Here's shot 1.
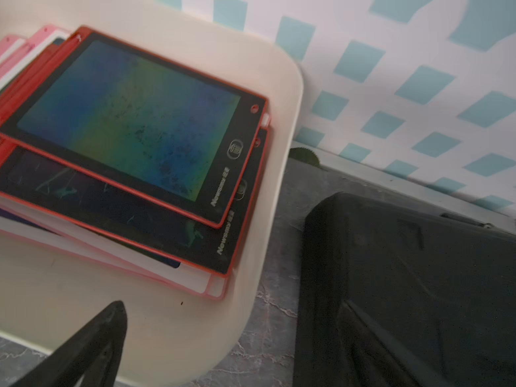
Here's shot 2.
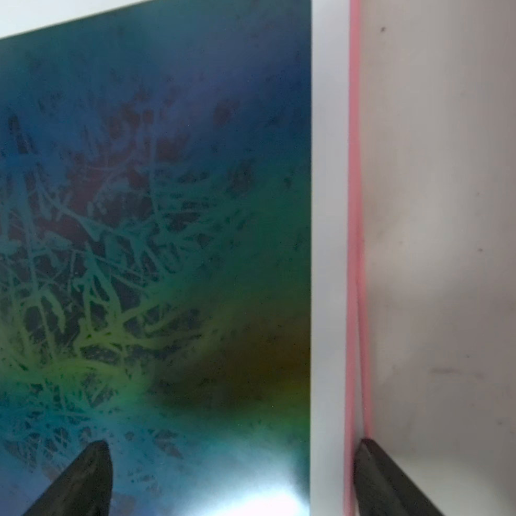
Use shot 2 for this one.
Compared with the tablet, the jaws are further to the right in the image.
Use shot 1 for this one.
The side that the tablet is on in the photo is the left.
